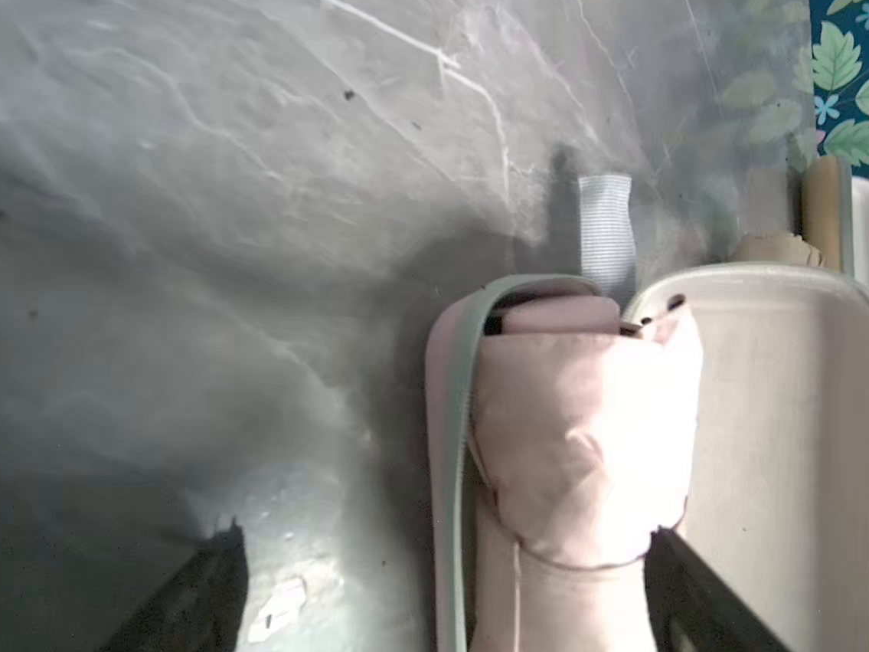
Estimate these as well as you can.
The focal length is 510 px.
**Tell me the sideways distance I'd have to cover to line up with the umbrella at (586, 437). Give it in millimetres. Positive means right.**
29

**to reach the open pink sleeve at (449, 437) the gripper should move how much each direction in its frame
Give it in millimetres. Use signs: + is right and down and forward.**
[-1, -3, 25]

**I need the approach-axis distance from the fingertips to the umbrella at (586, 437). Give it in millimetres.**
23

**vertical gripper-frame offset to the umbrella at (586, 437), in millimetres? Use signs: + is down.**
-5

